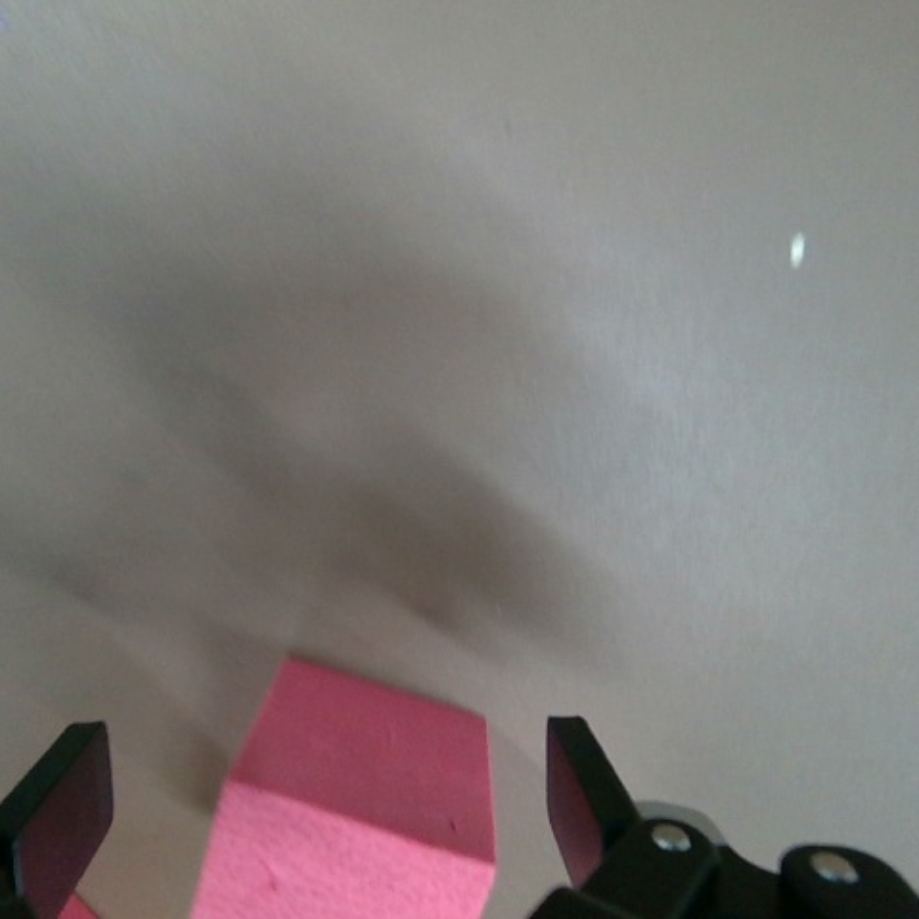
gripper line-up move for the red block near (355, 814) - right 1 cm / down 2 cm
